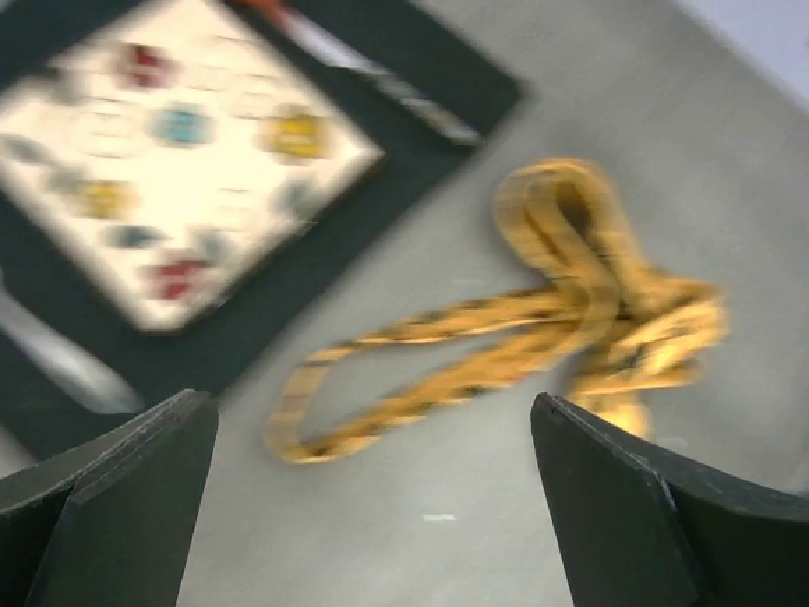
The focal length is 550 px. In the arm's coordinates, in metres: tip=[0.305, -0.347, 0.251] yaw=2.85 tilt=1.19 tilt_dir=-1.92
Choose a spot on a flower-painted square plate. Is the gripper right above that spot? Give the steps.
Flower-painted square plate: at (166, 150)
Where the gripper would land: (329, 468)
Gap right in the image ≈ -0.126 m
Gap up in the image ≈ 0.223 m
Image right, in the arm's axes = (cos(yaw), sin(yaw)) = (cos(2.85), sin(2.85)) = (-0.958, 0.287)
Image up, in the arm's axes = (-sin(yaw), cos(yaw)) = (-0.287, -0.958)
Move = gap right × image right + gap up × image up = -0.126 × (-0.958, 0.287) + 0.223 × (-0.287, -0.958) = (0.057, -0.250) m
New position = tip + move = (0.305, -0.347) + (0.057, -0.250) = (0.362, -0.597) m
Distance to move = √(0.057² + (-0.250)²) = 0.256 m
Lined up (within 0.02 m)? 0.256 ≥ 0.02, so no
